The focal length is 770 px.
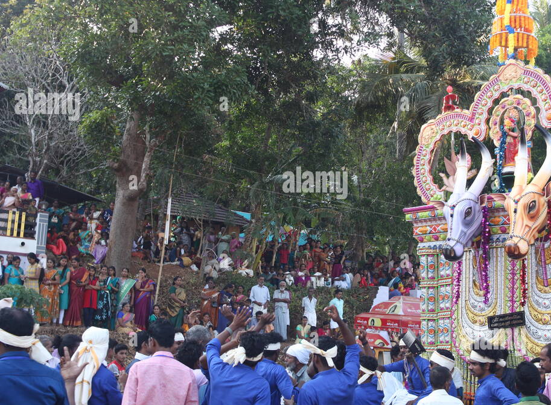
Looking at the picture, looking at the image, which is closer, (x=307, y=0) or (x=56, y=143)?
(x=307, y=0)

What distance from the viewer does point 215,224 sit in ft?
91.3

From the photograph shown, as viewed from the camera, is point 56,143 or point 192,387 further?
point 56,143

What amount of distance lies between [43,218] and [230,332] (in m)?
14.4

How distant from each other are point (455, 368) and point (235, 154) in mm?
11018

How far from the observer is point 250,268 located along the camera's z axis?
23392 mm

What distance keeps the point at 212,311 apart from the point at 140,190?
3.69 meters

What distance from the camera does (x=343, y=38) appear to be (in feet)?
72.8

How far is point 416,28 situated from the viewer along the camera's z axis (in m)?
20.5

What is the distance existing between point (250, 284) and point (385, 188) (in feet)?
20.6

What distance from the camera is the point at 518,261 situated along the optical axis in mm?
13206

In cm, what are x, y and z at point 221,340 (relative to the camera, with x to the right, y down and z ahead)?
(-44, 114, 643)

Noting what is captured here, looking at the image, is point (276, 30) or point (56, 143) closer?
point (276, 30)

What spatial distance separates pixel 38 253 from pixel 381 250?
15.0m

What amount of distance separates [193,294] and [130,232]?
8.37 feet

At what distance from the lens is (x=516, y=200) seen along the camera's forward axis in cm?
1269

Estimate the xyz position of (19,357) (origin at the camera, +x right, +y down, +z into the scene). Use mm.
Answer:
(-1657, 1000, 5084)

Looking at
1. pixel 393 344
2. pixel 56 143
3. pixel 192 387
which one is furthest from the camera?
pixel 56 143

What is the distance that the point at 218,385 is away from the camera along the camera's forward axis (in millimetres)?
6124

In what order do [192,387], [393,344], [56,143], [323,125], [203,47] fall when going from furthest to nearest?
[56,143] > [323,125] > [203,47] > [393,344] > [192,387]

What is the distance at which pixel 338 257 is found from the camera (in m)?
25.7

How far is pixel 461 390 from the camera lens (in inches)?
534

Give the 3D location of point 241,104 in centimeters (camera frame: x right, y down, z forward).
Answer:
(-91, -262, 2073)
